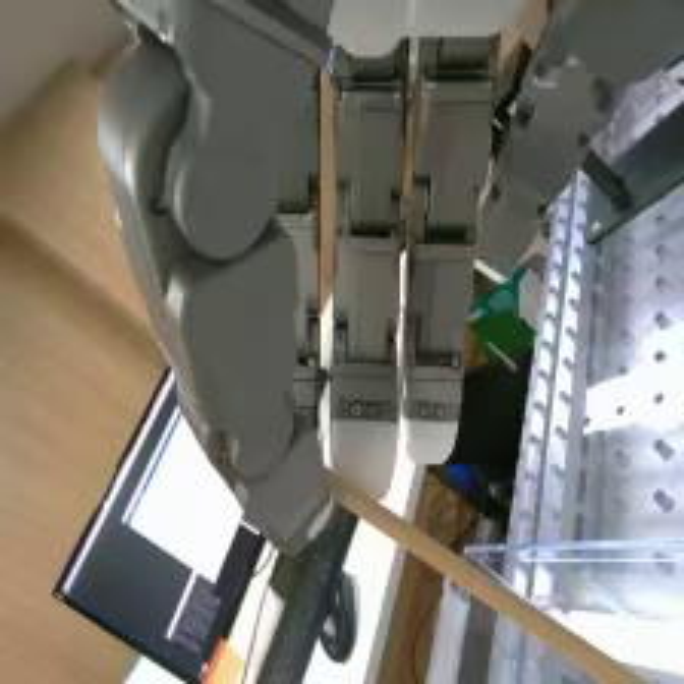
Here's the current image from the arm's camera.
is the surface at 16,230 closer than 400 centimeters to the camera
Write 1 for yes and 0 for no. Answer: 1
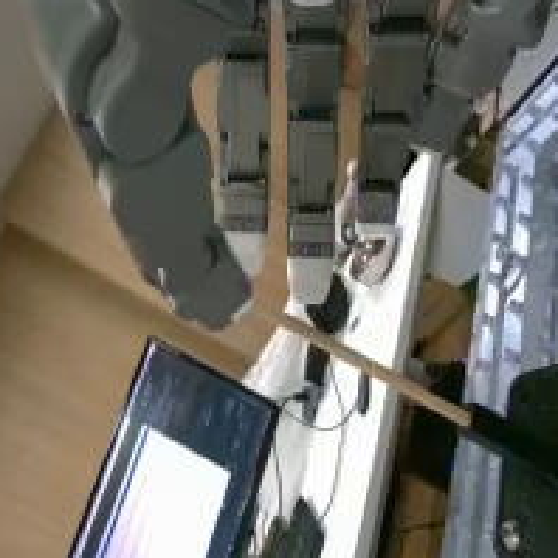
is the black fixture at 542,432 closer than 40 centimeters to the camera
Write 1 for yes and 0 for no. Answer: 1
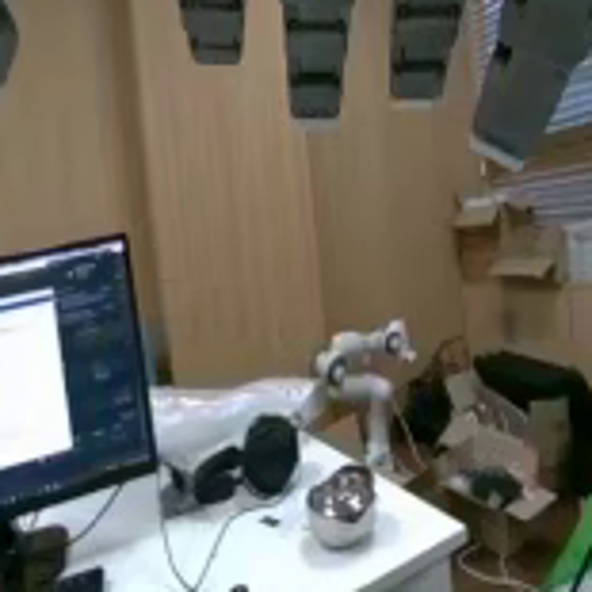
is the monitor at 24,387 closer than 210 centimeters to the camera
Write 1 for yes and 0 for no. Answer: 1
